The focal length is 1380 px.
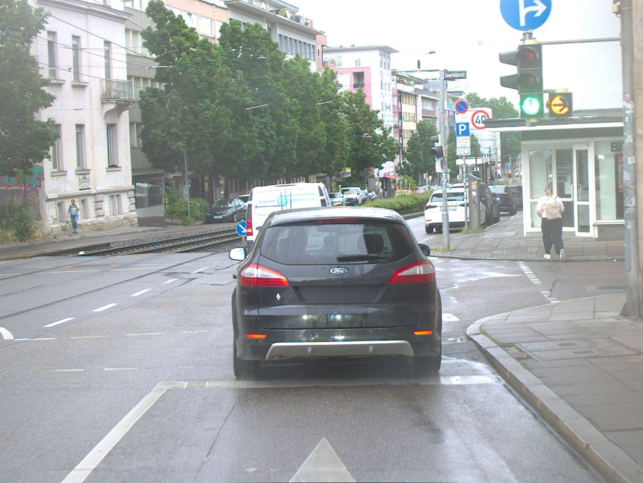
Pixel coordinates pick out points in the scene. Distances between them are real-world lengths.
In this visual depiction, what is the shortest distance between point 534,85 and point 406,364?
22.8m

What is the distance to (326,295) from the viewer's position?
35.6 ft

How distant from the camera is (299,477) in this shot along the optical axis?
7.74 meters

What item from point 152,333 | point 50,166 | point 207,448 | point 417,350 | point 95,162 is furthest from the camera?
point 95,162

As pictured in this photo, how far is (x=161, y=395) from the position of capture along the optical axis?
11.2 m

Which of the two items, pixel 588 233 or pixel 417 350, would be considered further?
pixel 588 233

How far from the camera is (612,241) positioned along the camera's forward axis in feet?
102

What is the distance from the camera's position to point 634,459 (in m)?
7.48

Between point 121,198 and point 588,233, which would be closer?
point 588,233

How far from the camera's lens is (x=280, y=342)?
10.9 metres

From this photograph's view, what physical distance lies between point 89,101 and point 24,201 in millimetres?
10755

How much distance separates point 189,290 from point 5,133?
3163cm

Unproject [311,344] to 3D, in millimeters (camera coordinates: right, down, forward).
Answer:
(-79, 799, 10767)

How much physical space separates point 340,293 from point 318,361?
58 centimetres

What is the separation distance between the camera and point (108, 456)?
850 centimetres

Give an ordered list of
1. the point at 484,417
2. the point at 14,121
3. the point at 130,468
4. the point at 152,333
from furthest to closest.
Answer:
1. the point at 14,121
2. the point at 152,333
3. the point at 484,417
4. the point at 130,468

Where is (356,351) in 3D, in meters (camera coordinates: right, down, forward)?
(0.27, 0.86, 10.81)

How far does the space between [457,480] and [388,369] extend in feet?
11.5

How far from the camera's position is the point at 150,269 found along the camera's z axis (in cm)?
3236

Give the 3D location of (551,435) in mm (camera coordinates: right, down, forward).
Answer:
(1501, 1257, 8988)

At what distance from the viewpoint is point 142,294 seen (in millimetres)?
24965

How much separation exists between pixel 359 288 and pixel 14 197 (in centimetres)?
5479

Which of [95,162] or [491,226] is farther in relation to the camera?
[95,162]
